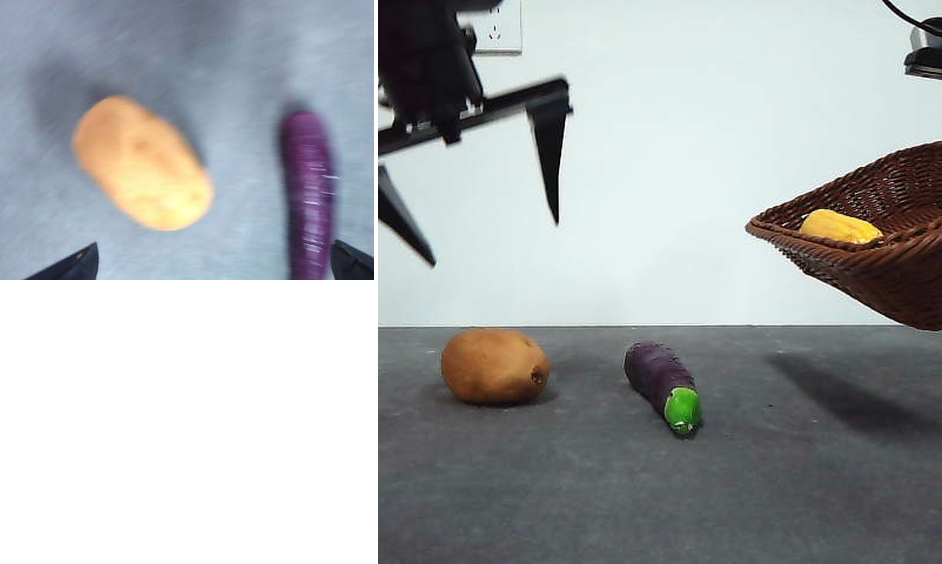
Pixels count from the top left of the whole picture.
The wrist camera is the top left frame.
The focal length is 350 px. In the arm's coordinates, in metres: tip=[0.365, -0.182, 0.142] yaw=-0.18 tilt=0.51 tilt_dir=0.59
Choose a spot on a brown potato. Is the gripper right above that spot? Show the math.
Brown potato: pixel (142, 161)
Spot straight below the gripper: (162, 226)
Offset right in the image ~ -0.014 m
Offset up in the image ~ 0.039 m
Image right, in the arm's axes = (cos(yaw), sin(yaw)) = (cos(-0.18), sin(-0.18)) = (0.984, -0.179)
Image up, in the arm's axes = (-sin(yaw), cos(yaw)) = (0.179, 0.984)
Move = offset right * image right + offset up * image up = -0.014 * (0.984, -0.179) + 0.039 * (0.179, 0.984) = (-0.007, 0.041) m
Goal = tip + move = (0.365, -0.182) + (-0.007, 0.041) = (0.358, -0.141) m
Distance to move = sqrt((-0.007)**2 + 0.041**2) = 0.042 m
Lined up (within 0.02 m)? 0.042 >= 0.02, so no
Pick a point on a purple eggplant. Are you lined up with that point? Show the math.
Purple eggplant: pixel (309, 206)
Spot straight below the gripper: (162, 226)
Offset right in the image ~ 0.116 m
Offset up in the image ~ 0.007 m
Image right, in the arm's axes = (cos(yaw), sin(yaw)) = (cos(-0.18), sin(-0.18)) = (0.984, -0.179)
Image up, in the arm's axes = (-sin(yaw), cos(yaw)) = (0.179, 0.984)
Move = offset right * image right + offset up * image up = 0.116 * (0.984, -0.179) + 0.007 * (0.179, 0.984) = (0.115, -0.014) m
Goal = tip + move = (0.365, -0.182) + (0.115, -0.014) = (0.480, -0.196) m
Distance to move = sqrt(0.115**2 + (-0.014)**2) = 0.116 m
Lined up (within 0.02 m)? 0.116 >= 0.02, so no
